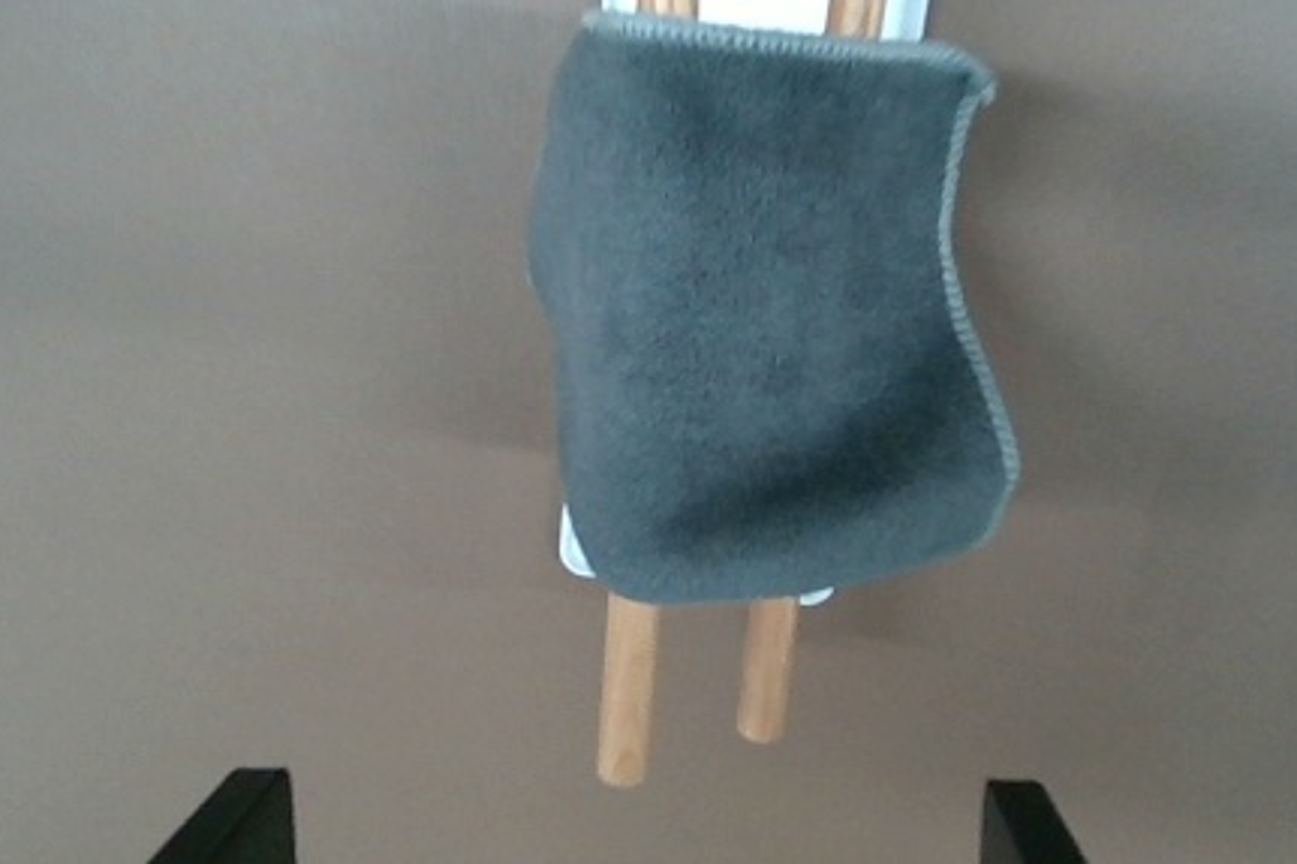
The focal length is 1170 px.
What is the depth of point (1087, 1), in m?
0.39
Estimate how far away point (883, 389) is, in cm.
32.0
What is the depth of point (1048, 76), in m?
0.39
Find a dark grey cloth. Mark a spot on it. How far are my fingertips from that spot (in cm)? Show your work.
Where the fingertips would meet: pixel (640, 836), depth ~ 16.4 cm
Dark grey cloth: pixel (780, 413), depth ~ 31.1 cm
Forward = object depth - fingertip depth = 31.1 - 16.4 = 14.7 cm
Right of the fingertips ~ 2.8 cm
Down from the fingertips ~ -5.7 cm
Straight-line distance = sqrt(forward**2 + right**2 + down**2) = sqrt(14.7**2 + 2.8**2 + (-5.7)**2) = 16.0 cm
